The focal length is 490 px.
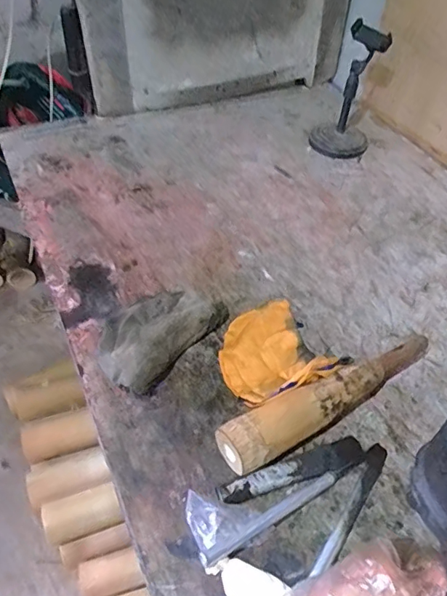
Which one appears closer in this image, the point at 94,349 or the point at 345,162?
the point at 94,349

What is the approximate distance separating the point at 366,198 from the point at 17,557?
897 mm

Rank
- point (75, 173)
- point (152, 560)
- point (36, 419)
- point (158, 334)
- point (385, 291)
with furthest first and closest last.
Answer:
point (36, 419) > point (75, 173) > point (385, 291) > point (158, 334) > point (152, 560)

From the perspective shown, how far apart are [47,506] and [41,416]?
0.24 m

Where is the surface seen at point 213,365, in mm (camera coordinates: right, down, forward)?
(-12, 79, 574)

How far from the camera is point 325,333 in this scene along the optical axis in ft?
2.03

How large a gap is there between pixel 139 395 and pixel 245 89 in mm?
758

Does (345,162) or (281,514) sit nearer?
(281,514)

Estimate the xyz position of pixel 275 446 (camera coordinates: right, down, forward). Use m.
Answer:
(0.050, 0.142, 0.466)

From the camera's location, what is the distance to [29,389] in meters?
1.05

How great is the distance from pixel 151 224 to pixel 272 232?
0.18 metres

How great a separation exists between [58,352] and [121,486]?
88.0 cm

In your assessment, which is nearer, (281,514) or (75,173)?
(281,514)

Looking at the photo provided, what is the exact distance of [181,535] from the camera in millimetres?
440

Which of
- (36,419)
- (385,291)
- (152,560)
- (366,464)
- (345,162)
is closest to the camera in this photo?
(152,560)

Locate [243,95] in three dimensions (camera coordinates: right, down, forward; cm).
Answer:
(4.3, -42.9, 103.6)

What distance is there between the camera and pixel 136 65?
0.92m

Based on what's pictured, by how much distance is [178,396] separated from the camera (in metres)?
0.54

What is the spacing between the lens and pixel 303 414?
48.1cm

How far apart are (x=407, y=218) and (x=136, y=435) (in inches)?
21.72

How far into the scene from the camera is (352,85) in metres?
0.88

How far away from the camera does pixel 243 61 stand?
1006 mm
